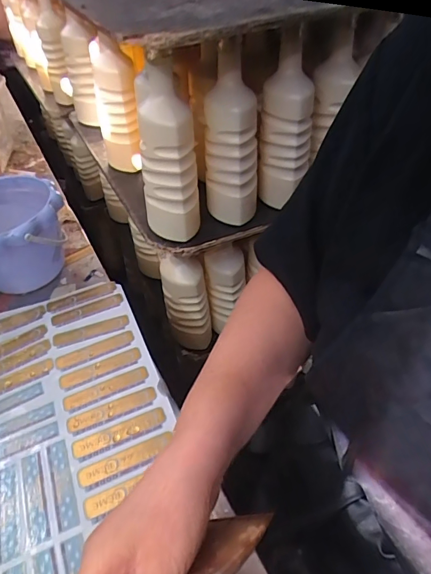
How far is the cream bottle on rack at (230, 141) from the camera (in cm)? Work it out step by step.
Edge pixels: (231, 37), (230, 225)
True size ≈ 25.7 cm
Size in pixels = √((231 − 230)² + (225 − 37)²) = 188 px
Focal length ≈ 420 px
Depth = focal length × true size / size in pixels = 420 × 25.7 / 188 = 57.4 cm
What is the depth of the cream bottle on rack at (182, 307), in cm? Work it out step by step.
Edge pixels: (178, 256), (195, 350)
True size ≈ 17.2 cm
Size in pixels = √((195 − 178)² + (350 − 256)²) = 96 px
Depth = focal length × true size / size in pixels = 420 × 17.2 / 96 = 75.2 cm
